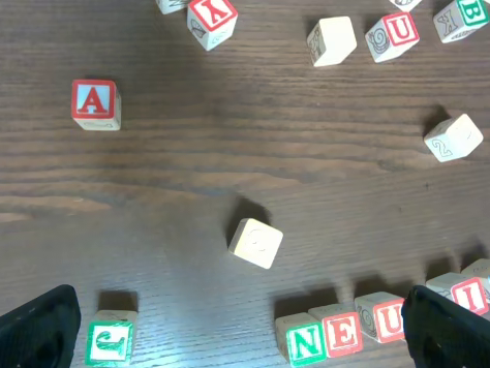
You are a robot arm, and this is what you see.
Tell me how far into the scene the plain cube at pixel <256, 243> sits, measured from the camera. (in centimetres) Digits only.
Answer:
25.6
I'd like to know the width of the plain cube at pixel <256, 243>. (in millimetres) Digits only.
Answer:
36
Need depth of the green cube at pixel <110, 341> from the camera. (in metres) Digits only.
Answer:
0.230
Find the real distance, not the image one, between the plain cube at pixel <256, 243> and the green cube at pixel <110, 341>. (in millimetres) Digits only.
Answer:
124
